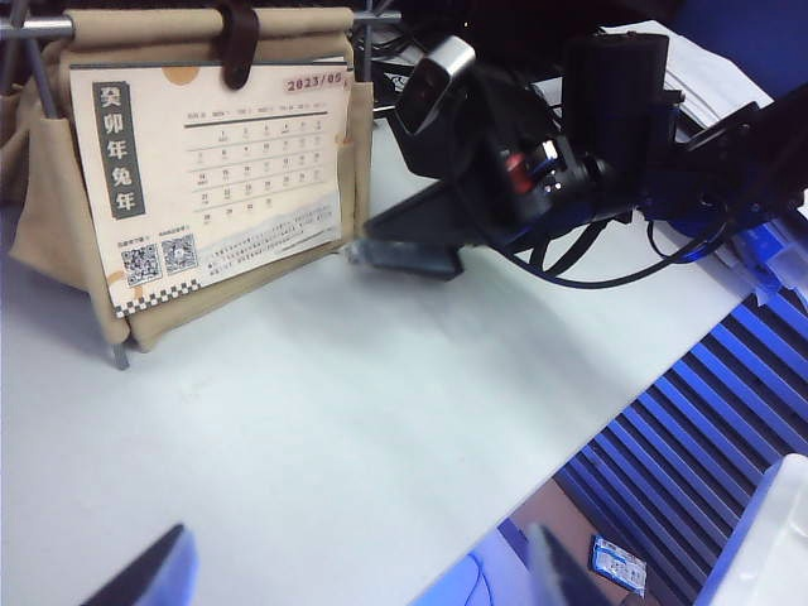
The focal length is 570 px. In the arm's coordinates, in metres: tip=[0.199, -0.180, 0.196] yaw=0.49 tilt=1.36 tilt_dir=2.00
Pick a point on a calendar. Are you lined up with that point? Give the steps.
Calendar: at (211, 177)
Going straight down, the gripper lands: below the image
Error right in the image ≈ -0.077 m
Error up in the image ≈ 0.220 m
Image right, in the arm's axes = (cos(yaw), sin(yaw)) = (cos(0.49), sin(0.49)) = (0.882, 0.471)
Image up, in the arm's axes = (-sin(yaw), cos(yaw)) = (-0.471, 0.882)
Move = error right · image right + error up · image up = -0.077 · (0.882, 0.471) + 0.220 · (-0.471, 0.882) = (-0.172, 0.158) m
Target = tip + move = (0.199, -0.180) + (-0.172, 0.158) = (0.027, -0.022) m
Distance to move = √((-0.172)² + 0.158²) = 0.234 m
Lined up (within 0.02 m)? 0.234 ≥ 0.02, so no
